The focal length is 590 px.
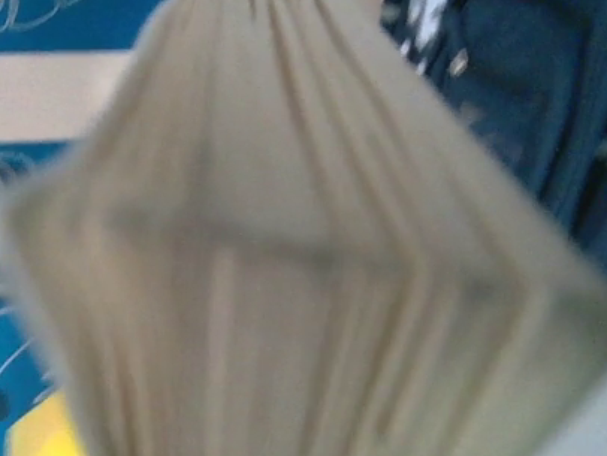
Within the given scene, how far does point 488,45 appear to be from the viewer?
0.406m

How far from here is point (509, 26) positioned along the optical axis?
0.381m

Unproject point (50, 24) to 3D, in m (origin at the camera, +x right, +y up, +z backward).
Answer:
(-0.300, 0.241, -0.683)

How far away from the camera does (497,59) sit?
15.71 inches

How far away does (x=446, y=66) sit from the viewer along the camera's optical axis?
1.457ft

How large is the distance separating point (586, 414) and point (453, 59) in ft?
0.862

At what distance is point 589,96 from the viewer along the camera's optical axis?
331mm

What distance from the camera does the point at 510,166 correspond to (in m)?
0.376

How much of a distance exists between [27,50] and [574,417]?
0.663 metres

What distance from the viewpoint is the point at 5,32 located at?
67.0cm

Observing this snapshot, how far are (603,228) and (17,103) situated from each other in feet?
1.969

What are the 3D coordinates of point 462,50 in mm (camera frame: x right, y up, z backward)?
(107, 120, -427)

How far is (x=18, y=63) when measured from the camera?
0.665 metres

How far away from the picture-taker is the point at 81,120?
66.6 centimetres

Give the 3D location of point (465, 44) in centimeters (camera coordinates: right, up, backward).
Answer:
(10.8, 12.4, -42.6)
